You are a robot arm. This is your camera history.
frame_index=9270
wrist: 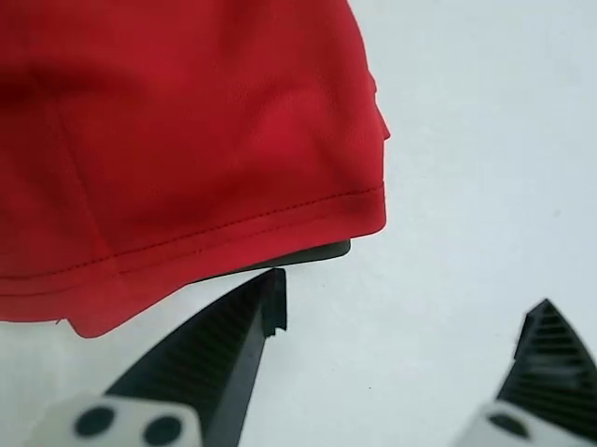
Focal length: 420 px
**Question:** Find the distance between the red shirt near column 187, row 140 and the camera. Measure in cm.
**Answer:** 14.1

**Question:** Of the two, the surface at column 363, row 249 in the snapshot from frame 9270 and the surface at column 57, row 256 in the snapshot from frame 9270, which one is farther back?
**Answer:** surface at column 363, row 249 in the snapshot from frame 9270

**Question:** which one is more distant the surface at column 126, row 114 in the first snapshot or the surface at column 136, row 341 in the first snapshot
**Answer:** surface at column 136, row 341 in the first snapshot

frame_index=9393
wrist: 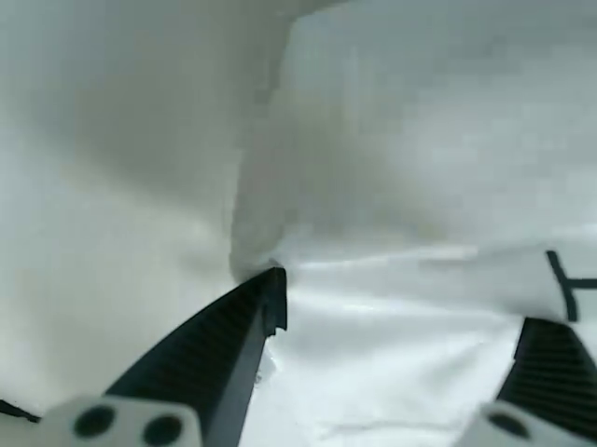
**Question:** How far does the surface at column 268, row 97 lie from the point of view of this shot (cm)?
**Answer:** 10.8

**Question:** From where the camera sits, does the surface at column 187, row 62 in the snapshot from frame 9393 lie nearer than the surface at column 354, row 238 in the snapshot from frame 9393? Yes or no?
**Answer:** Yes.

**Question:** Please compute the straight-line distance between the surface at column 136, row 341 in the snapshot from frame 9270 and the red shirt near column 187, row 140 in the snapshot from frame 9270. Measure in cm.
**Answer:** 9.9

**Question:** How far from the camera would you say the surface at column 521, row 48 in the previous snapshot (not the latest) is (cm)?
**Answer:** 19.8

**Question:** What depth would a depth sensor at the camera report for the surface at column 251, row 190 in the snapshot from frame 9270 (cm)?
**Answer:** 14.5

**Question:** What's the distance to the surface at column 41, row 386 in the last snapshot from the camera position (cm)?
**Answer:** 18.5

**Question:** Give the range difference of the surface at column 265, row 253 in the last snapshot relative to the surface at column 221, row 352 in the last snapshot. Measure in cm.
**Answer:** 3.8

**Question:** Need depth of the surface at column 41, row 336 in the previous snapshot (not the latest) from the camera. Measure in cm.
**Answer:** 17.8

